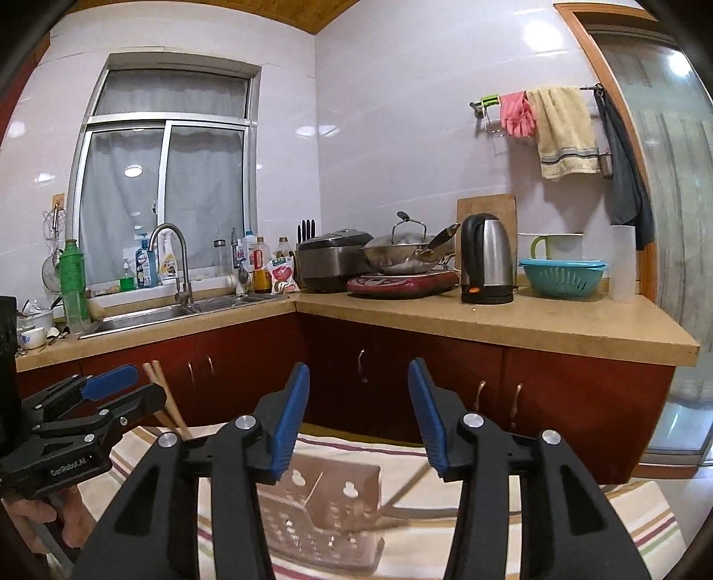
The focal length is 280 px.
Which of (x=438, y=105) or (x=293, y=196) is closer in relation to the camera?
(x=438, y=105)

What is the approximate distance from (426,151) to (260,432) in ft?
4.27

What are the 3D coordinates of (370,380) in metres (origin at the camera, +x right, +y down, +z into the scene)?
(0.034, 0.225, 0.752)

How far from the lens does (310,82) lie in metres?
1.53

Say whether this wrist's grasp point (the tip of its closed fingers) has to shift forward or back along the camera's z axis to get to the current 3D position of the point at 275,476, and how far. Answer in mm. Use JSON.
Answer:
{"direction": "back", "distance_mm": 66}

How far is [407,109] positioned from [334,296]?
1.00 m

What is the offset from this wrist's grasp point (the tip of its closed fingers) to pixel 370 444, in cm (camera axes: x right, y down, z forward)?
(2.3, 23.3, 33.6)

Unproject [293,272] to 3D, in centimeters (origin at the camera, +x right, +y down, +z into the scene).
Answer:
(-29.6, -13.2, 123.2)

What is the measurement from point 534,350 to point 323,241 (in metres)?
0.83

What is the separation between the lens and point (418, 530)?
24.2 cm

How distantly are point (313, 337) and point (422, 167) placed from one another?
890 millimetres

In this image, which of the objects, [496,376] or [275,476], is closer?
[275,476]

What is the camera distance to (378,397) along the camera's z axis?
28.96 inches

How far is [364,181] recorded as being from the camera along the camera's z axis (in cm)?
140.3

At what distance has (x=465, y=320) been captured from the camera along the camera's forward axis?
516 mm

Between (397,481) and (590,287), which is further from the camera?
(590,287)

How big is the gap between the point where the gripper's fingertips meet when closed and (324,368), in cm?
81.3

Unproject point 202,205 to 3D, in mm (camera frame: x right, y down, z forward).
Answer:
(-898, -552, 1336)

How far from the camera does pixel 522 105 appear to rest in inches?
25.38

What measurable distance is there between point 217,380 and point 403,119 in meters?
1.39

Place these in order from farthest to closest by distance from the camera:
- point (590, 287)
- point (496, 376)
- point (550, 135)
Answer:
point (550, 135) → point (590, 287) → point (496, 376)

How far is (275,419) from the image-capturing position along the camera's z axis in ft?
0.27

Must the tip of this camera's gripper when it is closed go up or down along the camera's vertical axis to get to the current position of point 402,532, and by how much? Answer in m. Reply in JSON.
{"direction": "down", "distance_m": 0.247}

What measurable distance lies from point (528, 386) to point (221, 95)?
2.17m

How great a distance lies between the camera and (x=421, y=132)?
3.578ft

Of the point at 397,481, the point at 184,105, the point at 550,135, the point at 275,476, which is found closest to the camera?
the point at 275,476

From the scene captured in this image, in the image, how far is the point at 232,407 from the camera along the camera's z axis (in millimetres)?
801
